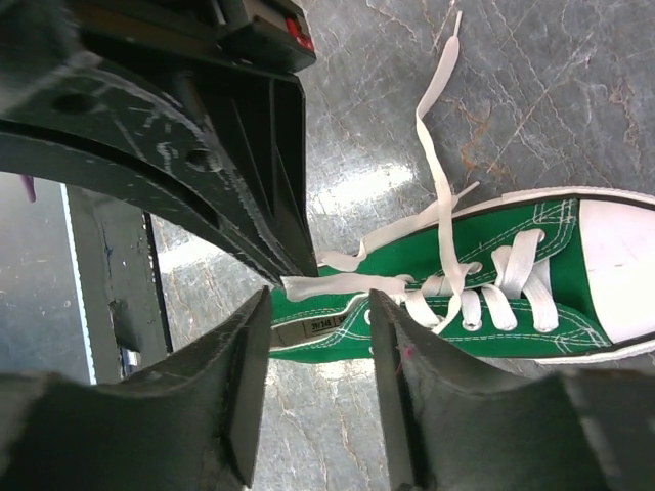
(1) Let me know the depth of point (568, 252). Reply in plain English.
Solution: Depth: 194 mm.
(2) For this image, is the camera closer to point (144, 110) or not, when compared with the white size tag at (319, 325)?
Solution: yes
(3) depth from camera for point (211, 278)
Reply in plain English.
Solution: Its depth is about 357 mm.
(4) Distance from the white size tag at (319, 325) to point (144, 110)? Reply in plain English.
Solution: They're about 185 mm apart.
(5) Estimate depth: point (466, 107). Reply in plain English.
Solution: Somewhere near 255 mm.
